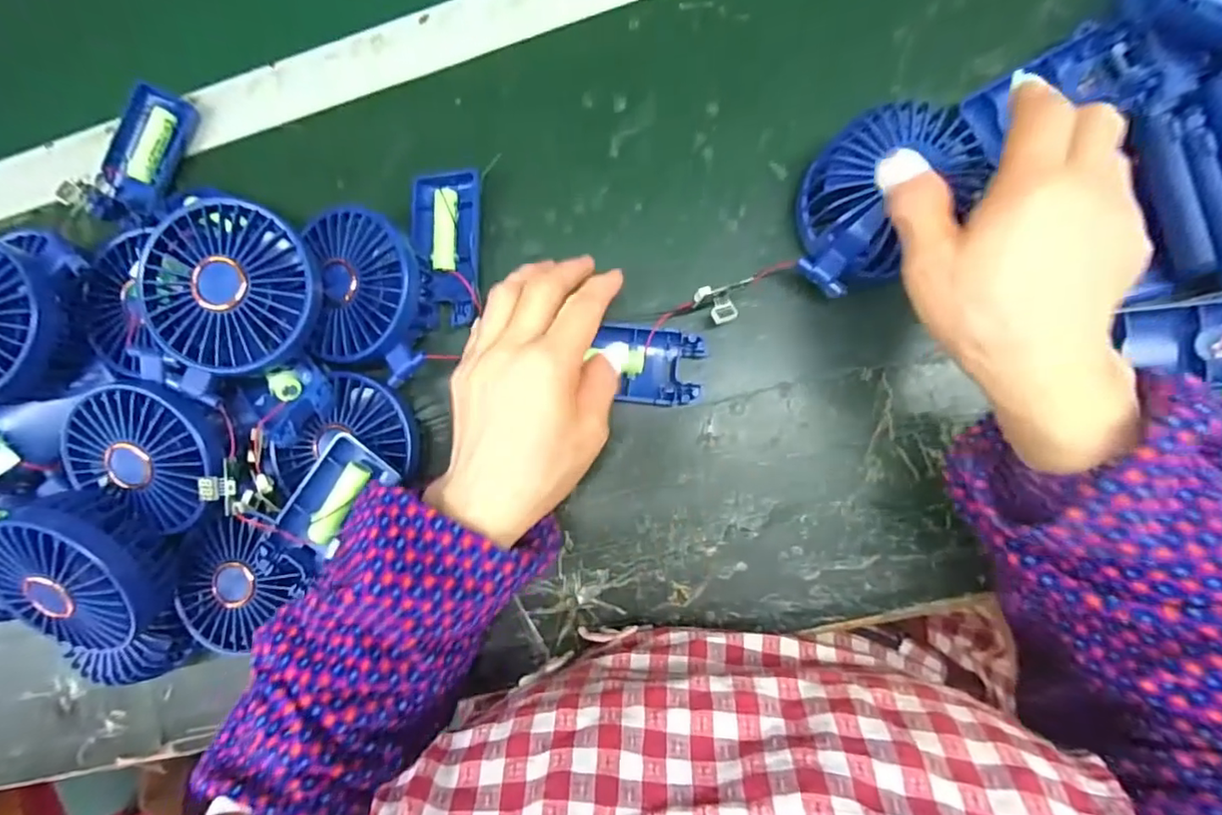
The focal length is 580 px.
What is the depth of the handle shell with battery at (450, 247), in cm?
36.2
